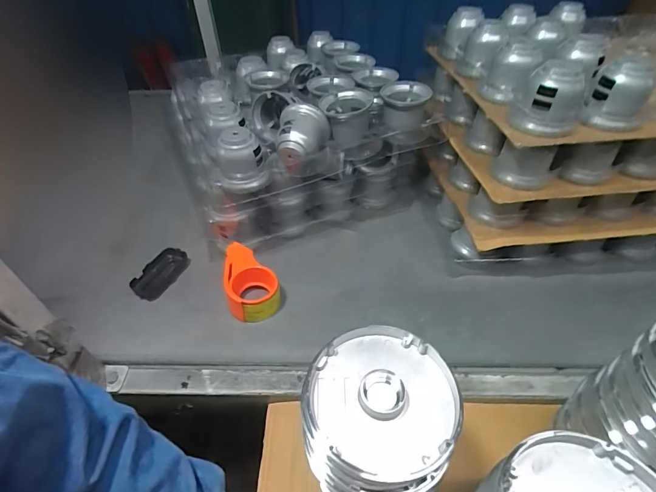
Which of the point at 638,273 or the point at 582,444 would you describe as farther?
the point at 638,273

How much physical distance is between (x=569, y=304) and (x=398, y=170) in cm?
40.1

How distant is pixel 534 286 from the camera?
684mm

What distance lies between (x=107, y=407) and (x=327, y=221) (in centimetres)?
52.8

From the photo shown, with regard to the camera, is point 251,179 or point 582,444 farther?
point 251,179

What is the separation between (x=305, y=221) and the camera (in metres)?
0.763

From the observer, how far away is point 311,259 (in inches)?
29.01

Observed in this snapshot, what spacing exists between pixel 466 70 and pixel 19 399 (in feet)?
2.584

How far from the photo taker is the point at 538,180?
1.932ft

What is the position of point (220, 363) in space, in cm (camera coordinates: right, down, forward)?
(-16.5, 18.1, 57.9)

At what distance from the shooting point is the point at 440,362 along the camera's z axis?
1.244 ft

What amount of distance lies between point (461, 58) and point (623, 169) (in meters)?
0.349

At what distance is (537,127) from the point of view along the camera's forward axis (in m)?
0.556

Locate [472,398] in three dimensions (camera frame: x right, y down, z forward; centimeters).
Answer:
(20.8, 22.0, 54.0)

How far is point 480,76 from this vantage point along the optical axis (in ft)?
2.223

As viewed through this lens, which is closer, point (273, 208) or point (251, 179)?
point (251, 179)

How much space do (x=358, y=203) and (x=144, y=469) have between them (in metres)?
0.608

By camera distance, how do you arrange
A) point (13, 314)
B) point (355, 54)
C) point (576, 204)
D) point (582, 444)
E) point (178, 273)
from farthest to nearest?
point (355, 54) → point (178, 273) → point (576, 204) → point (13, 314) → point (582, 444)

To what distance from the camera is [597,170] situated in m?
0.594

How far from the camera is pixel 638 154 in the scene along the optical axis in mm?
592

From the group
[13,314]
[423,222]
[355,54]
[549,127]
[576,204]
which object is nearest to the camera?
[13,314]

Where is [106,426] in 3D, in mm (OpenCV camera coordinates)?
(-193, 158, 328)

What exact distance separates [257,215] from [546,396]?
548 millimetres
